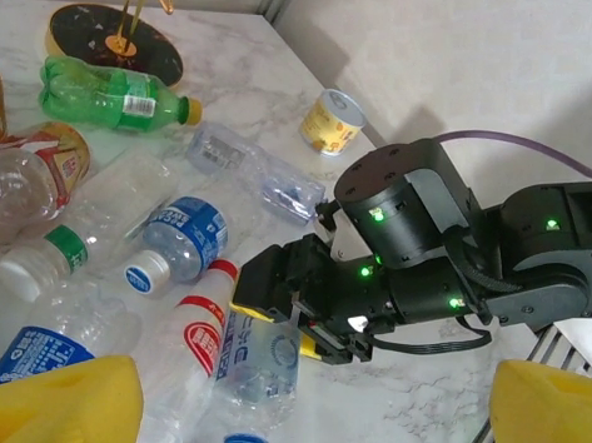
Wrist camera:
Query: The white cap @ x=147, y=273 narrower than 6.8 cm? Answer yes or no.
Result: Yes
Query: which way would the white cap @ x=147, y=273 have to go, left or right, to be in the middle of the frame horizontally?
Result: Right
